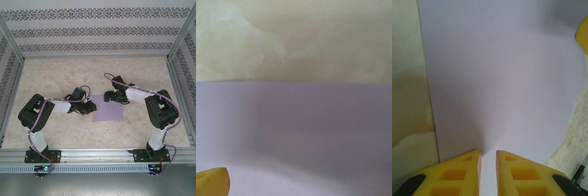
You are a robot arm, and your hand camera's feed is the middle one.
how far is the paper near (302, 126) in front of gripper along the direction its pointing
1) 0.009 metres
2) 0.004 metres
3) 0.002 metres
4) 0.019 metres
4) 0.019 metres
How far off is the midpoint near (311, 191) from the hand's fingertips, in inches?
0.7 inches
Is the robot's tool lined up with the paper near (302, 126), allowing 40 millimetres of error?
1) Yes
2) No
1) Yes
